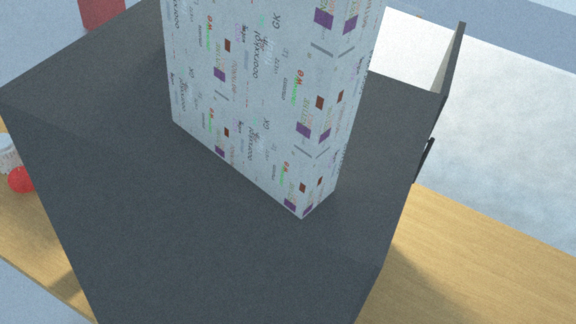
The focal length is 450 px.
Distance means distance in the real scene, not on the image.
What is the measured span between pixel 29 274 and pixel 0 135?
1.350 feet

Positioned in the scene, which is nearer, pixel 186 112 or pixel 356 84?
pixel 356 84

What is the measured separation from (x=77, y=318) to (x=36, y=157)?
1.600 m

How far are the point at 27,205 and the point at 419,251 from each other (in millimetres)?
1074

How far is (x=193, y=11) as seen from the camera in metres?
0.409

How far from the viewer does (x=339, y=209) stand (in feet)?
1.585

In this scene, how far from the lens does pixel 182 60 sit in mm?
464

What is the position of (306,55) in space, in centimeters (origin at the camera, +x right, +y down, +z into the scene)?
(1.4, -8.1, 34.3)

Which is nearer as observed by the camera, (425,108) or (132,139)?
(132,139)

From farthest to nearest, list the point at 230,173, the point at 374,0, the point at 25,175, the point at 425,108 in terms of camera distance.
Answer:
the point at 25,175 > the point at 425,108 > the point at 230,173 > the point at 374,0

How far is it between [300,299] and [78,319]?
68.57 inches

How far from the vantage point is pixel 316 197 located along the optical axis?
465 millimetres

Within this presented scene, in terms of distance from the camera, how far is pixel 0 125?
1398mm

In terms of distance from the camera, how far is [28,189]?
120.8 cm

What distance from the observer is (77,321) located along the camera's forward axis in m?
1.921

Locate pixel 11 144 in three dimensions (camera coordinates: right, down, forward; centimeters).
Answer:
(-75.0, -4.8, 121.7)

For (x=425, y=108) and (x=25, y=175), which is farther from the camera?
(x=25, y=175)

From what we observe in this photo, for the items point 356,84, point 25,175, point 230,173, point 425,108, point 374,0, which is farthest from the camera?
point 25,175

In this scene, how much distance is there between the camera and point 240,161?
0.491 meters

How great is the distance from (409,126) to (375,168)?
9.7cm

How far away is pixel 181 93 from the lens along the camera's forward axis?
0.500 m

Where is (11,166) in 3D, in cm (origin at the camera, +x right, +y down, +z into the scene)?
(-76.8, 1.2, 124.7)

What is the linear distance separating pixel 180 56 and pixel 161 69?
16.7 cm
